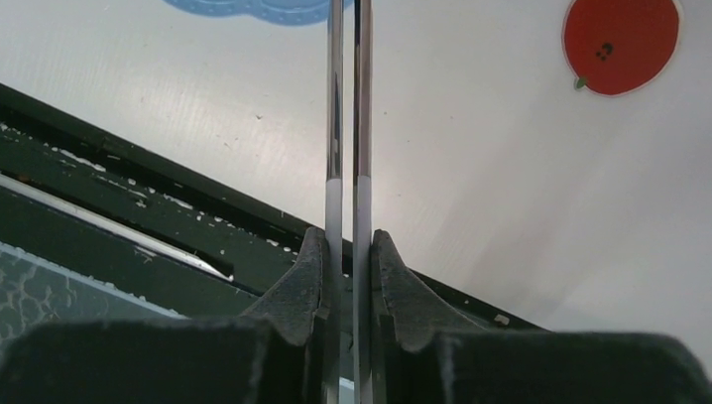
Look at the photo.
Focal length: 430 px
Prompt: i need the depth for the spot at pixel [564, 178]
(A) 24.2cm
(B) 16.6cm
(C) 35.2cm
Response: C

Prompt: i need the depth for the spot at pixel [499, 37]
(A) 47.1cm
(B) 20.2cm
(C) 13.2cm
(D) 30.9cm
Response: D

Prompt: i need the depth for the spot at pixel [62, 4]
(A) 16.0cm
(B) 62.2cm
(C) 122.6cm
(D) 31.5cm
Response: D

Prompt: i need the depth for the spot at pixel [26, 303]
(A) 43.1cm
(B) 30.2cm
(C) 14.9cm
(D) 21.2cm
Response: A

Prompt: i need the depth for the spot at pixel [6, 219]
(A) 24.2cm
(B) 15.0cm
(C) 39.1cm
Response: C

Prompt: i need the depth for the spot at pixel [205, 16]
(A) 30.0cm
(B) 54.6cm
(C) 99.3cm
Response: A

Prompt: Estimate the camera's range to the spot at pixel [464, 92].
(A) 32.7cm
(B) 58.5cm
(C) 10.2cm
(D) 18.3cm
Response: A

Prompt: How far apart are the spot at pixel [464, 92] and the spot at pixel [564, 178] in real space, point to point?
(A) 23.4cm
(B) 11.3cm
Response: B

